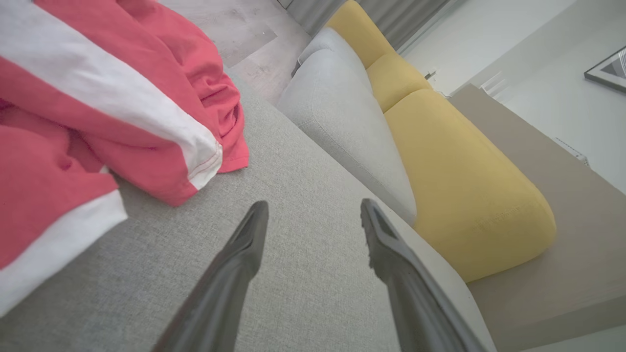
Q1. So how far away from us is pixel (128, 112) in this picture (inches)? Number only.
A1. 5.3

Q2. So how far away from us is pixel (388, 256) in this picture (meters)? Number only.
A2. 0.079

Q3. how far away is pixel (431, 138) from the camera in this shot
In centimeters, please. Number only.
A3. 112.7

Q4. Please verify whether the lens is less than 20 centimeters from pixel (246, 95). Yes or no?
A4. no

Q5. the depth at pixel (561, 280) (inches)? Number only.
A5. 28.3

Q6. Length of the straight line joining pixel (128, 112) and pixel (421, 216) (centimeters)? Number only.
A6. 91.7

